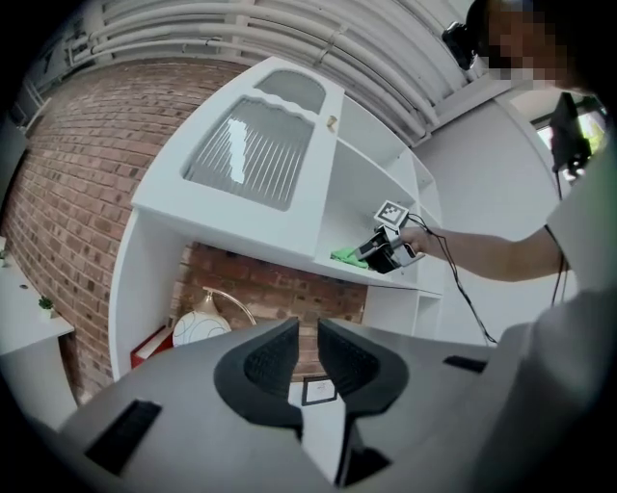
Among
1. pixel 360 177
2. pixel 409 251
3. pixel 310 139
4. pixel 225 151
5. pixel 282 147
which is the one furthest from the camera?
pixel 360 177

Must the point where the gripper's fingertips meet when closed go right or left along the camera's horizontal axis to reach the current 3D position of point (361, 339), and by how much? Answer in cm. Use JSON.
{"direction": "right", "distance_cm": 2.1}

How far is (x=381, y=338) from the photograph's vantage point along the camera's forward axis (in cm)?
6.8

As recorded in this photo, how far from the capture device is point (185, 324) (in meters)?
0.216

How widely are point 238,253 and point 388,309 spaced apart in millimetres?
581

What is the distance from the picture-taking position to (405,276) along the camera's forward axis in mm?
447

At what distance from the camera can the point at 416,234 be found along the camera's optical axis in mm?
303

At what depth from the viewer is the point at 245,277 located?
0.477 metres

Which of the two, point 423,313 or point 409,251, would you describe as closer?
point 409,251

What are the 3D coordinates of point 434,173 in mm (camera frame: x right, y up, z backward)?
(1108, 644, -963)

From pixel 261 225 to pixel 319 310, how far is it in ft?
1.621

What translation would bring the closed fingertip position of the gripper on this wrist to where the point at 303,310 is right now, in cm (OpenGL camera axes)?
(-2.8, -20.1, -44.0)

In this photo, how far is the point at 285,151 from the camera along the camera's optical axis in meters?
0.246

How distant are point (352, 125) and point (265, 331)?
30.04 inches

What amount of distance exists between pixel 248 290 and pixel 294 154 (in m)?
0.438

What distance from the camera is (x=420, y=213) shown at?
1.712 feet

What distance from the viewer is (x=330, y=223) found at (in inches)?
22.59

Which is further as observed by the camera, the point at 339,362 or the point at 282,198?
the point at 282,198

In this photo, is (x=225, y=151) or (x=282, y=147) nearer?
(x=225, y=151)

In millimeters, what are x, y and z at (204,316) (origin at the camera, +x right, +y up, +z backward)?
(-212, -144, -245)

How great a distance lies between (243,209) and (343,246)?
0.462 metres

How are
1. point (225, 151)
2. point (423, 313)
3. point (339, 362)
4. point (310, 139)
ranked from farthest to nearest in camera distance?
point (423, 313)
point (310, 139)
point (225, 151)
point (339, 362)

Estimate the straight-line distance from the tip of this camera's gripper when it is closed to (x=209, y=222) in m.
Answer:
0.177

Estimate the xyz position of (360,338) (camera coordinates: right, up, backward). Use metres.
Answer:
(0.029, -0.051, -0.071)

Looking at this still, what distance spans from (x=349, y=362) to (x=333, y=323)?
1.15 inches

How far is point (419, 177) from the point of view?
671mm

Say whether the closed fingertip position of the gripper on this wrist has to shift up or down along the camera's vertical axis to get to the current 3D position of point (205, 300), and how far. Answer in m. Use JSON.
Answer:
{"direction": "down", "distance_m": 0.064}
